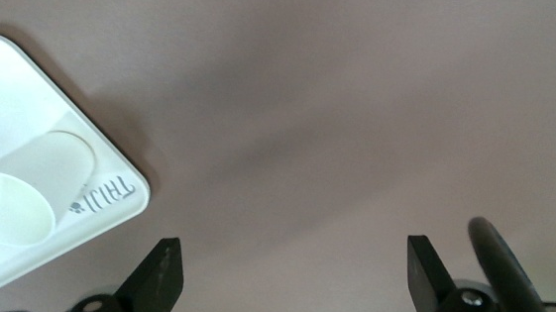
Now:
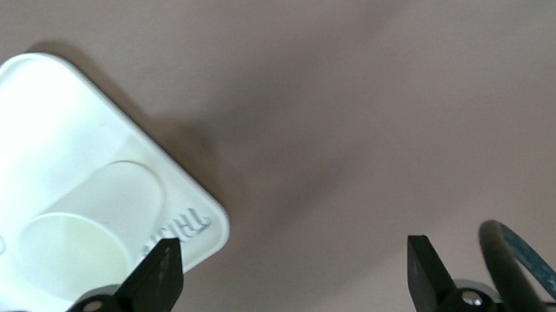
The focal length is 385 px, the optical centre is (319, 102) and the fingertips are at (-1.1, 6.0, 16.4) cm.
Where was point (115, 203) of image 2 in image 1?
[48, 168]
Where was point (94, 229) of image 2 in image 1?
[28, 188]
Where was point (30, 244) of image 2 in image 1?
out of view
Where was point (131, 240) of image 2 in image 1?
[61, 199]
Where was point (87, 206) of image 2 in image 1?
[25, 168]
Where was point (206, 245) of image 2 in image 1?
[129, 208]
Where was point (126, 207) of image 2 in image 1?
[57, 172]
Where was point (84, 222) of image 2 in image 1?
[20, 182]
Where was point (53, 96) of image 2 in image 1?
out of view
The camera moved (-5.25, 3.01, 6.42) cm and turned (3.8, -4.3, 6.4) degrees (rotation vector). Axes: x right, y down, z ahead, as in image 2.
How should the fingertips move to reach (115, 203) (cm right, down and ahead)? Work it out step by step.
Same point in image 1: (48, 168)
Lens distortion: small, but the parallax is too slight for a reliable depth
Depth ≈ 26.7 cm
Right of the camera ≈ -14.3 cm
Down from the camera ≈ 7.1 cm
Offset = (right, down, depth) - fingertips = (-14.3, 7.1, 26.7) - (-1.1, 6.0, 16.4) = (-13.2, 1.1, 10.3) cm
If I closed now, would that point be between the fingertips? no
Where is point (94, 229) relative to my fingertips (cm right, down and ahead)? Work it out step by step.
Same point in image 1: (28, 188)
Lens distortion: small, but the parallax is too slight for a reliable depth
Depth ≈ 25.5 cm
Right of the camera ≈ -15.1 cm
Down from the camera ≈ 8.5 cm
Offset = (right, down, depth) - fingertips = (-15.1, 8.5, 25.5) - (-1.1, 6.0, 16.4) = (-14.0, 2.5, 9.1) cm
If I closed now, would that point be between the fingertips? no
